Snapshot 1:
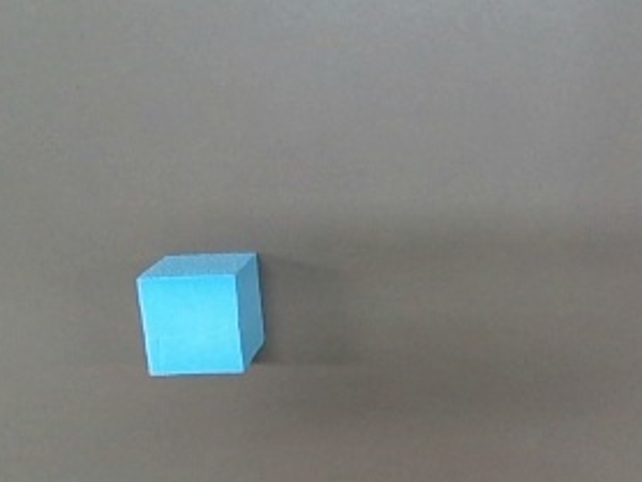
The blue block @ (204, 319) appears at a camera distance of 540 mm.
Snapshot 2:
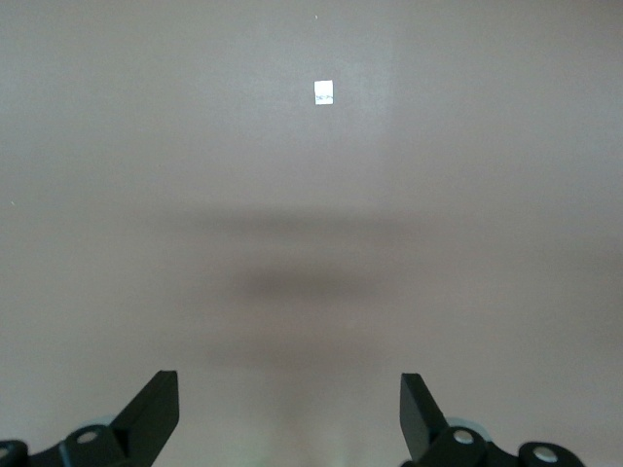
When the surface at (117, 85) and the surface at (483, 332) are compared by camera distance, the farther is the surface at (483, 332).
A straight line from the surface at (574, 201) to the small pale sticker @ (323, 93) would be 398 mm long.
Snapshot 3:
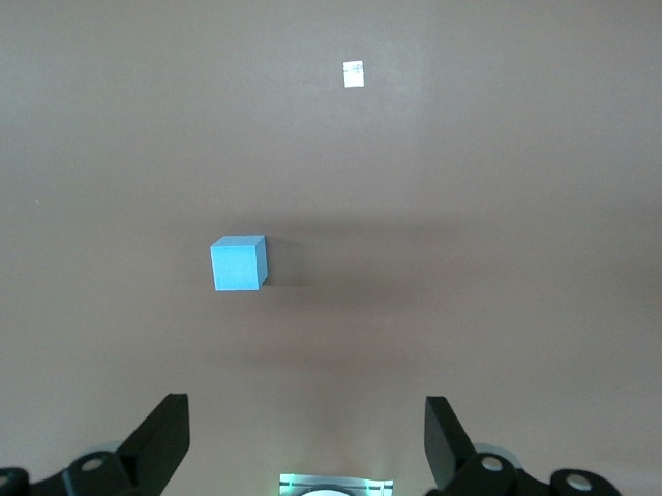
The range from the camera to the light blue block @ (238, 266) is 520 mm.
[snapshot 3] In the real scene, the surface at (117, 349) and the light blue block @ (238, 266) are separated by 283 mm, point to point.
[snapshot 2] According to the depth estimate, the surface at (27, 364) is 616 mm from the camera.
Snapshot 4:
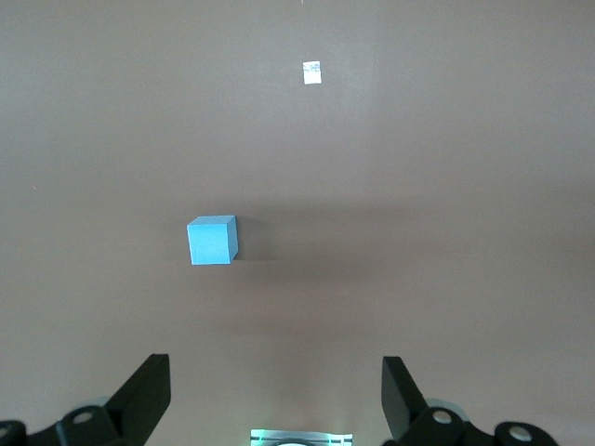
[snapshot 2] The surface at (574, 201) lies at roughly 549 mm from the camera.
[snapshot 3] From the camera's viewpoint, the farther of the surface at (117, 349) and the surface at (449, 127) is the surface at (117, 349).
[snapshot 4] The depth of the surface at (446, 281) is 599 mm.
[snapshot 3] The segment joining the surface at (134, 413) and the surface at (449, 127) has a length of 666 mm.
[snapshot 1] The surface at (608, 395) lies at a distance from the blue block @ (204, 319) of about 269 mm.
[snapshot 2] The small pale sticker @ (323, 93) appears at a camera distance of 512 mm.
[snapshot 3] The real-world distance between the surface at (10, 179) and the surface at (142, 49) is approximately 268 mm.
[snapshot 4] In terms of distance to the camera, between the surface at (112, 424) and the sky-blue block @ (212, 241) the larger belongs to the sky-blue block @ (212, 241).
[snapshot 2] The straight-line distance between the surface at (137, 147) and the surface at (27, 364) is 413 mm.
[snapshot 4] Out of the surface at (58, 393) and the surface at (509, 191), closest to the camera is the surface at (509, 191).
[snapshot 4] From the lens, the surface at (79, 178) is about 574 mm away.
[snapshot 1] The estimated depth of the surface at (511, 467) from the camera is 599 mm.
